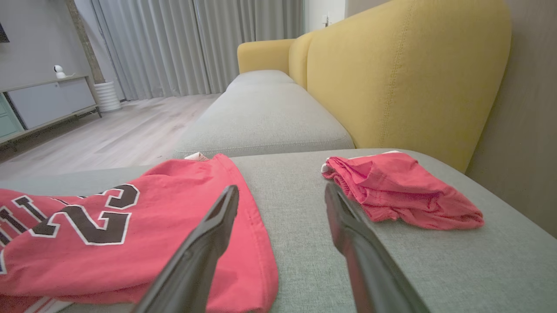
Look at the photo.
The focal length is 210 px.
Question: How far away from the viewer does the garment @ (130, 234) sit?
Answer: Approximately 22.2 centimetres.

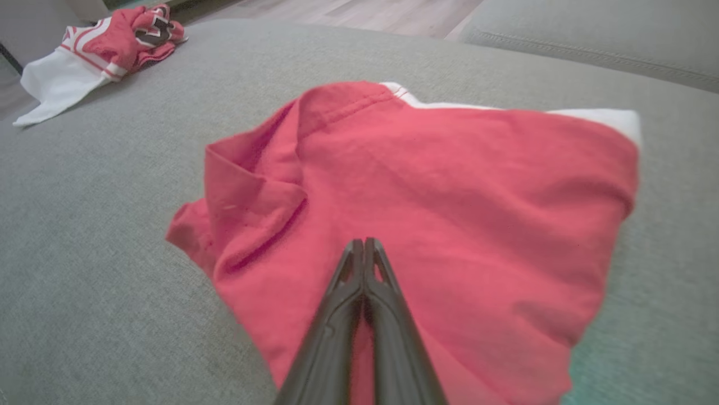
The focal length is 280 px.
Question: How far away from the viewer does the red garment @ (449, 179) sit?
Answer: Approximately 10.9 centimetres.

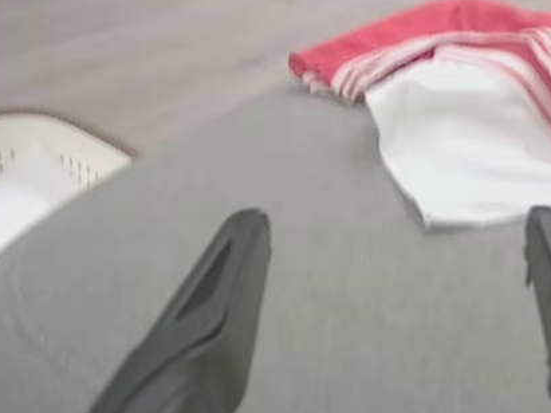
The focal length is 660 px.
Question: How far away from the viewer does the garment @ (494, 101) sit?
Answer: Approximately 32.4 centimetres.

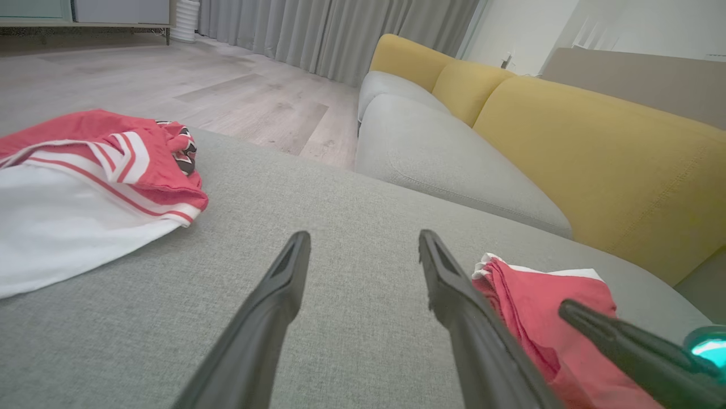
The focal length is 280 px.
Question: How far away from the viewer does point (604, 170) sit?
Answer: Approximately 74.3 centimetres.

